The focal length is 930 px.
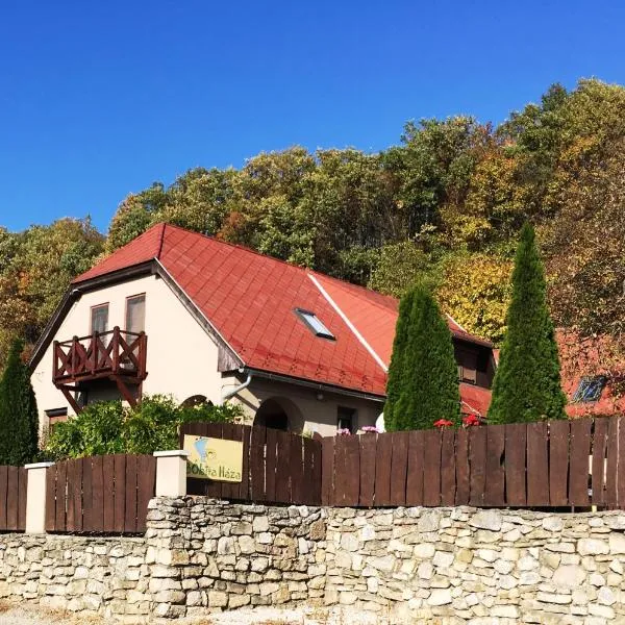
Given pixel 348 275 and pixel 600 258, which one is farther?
pixel 348 275

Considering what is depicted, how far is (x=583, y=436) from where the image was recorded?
11812 millimetres

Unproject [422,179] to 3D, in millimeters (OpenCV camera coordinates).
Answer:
(4830, -5838, 41094)

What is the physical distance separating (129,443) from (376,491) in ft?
16.5

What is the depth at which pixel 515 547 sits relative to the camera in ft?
39.5

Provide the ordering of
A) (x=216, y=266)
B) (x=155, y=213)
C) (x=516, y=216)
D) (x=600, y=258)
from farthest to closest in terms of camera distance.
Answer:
(x=155, y=213) → (x=516, y=216) → (x=216, y=266) → (x=600, y=258)

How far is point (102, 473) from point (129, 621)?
2357 mm

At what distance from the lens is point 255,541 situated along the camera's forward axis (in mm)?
13523

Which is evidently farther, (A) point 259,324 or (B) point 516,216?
(B) point 516,216

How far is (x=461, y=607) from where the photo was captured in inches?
485

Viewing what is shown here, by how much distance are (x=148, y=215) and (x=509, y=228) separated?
707 inches

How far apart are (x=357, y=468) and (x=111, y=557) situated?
3.82 m

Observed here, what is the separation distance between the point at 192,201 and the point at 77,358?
2407 cm

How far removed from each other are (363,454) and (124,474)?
3547 mm

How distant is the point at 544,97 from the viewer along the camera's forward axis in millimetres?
43719

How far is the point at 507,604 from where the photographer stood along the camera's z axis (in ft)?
39.1

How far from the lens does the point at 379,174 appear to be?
138ft

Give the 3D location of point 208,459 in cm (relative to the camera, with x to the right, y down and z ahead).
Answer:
(-146, 208, 1318)

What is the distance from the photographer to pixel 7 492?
16.0 m

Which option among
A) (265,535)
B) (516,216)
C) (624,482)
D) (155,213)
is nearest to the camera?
(624,482)

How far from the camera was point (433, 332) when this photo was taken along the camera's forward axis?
58.9 feet

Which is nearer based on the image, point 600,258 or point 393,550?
point 393,550

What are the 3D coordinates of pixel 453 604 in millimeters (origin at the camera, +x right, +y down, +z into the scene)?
(1874, 3880, 12414)
